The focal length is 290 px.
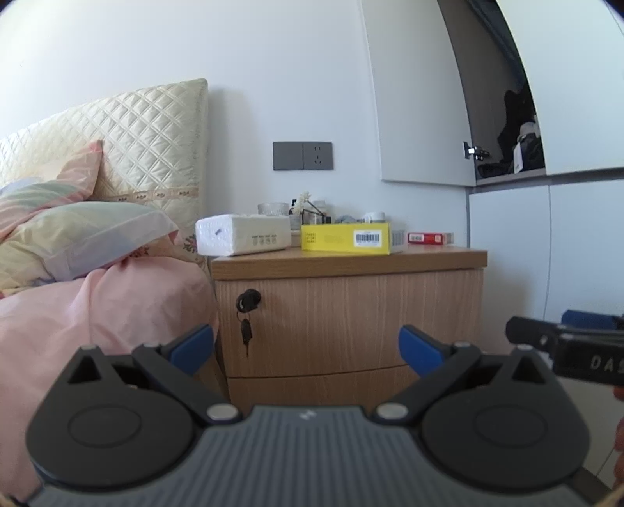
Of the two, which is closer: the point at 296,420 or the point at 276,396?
the point at 296,420

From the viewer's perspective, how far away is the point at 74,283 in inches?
9.92

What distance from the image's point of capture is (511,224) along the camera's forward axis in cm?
64.8

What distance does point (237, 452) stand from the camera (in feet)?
0.149

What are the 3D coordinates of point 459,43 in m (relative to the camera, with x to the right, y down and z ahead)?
(0.567, -0.820, 0.754)

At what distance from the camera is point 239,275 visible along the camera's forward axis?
0.347 metres

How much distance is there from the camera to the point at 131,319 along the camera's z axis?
270 mm

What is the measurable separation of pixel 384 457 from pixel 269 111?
2.799 ft

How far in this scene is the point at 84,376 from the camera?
66 mm

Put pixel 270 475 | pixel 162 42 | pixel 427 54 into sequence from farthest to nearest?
pixel 427 54, pixel 162 42, pixel 270 475

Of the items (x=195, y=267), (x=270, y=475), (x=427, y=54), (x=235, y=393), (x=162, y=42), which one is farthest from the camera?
(x=427, y=54)

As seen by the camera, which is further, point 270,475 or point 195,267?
point 195,267

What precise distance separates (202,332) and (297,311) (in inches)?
9.76

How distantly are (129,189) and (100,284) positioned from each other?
1.397 ft

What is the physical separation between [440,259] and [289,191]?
513 millimetres

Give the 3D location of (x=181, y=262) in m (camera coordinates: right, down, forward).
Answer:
(-0.268, 0.006, 0.562)

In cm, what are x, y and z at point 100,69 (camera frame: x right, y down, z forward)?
(-73.8, -66.5, 63.7)

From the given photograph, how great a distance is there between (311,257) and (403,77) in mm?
765

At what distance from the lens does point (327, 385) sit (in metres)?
0.382

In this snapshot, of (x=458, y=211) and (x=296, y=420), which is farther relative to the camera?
(x=458, y=211)

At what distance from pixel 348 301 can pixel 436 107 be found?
0.772 m

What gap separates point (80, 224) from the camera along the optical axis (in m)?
0.309

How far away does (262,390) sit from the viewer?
375 millimetres
